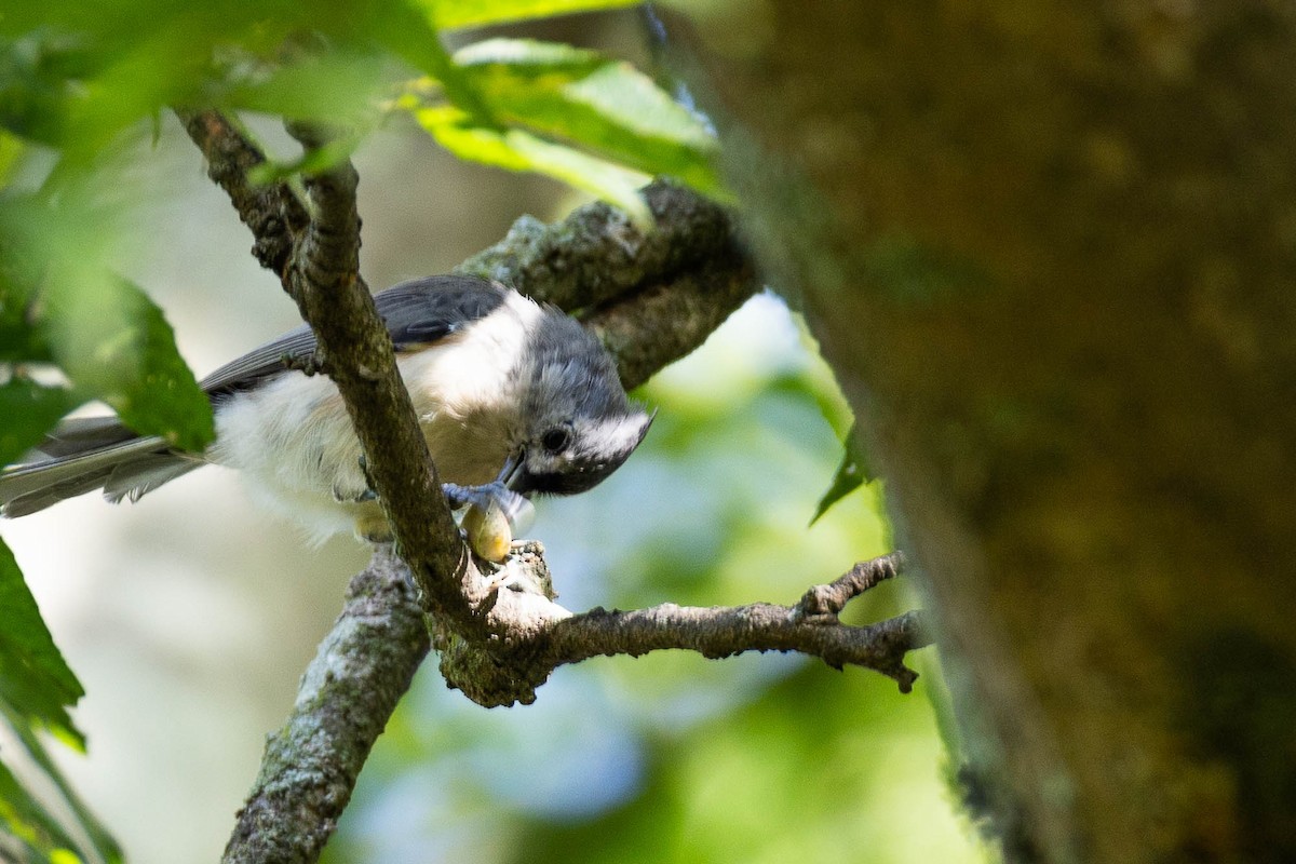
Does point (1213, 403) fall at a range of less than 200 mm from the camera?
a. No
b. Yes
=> a. No
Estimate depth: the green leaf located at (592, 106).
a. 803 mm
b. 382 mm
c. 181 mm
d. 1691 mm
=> b. 382 mm
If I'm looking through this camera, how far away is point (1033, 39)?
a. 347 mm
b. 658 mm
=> a. 347 mm
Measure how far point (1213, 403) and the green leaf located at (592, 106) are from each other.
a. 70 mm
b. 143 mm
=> b. 143 mm
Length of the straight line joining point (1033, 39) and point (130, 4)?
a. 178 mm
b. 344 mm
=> a. 178 mm
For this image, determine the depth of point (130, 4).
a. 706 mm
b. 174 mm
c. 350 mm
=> c. 350 mm
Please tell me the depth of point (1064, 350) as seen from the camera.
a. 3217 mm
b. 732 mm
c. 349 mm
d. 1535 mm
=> c. 349 mm
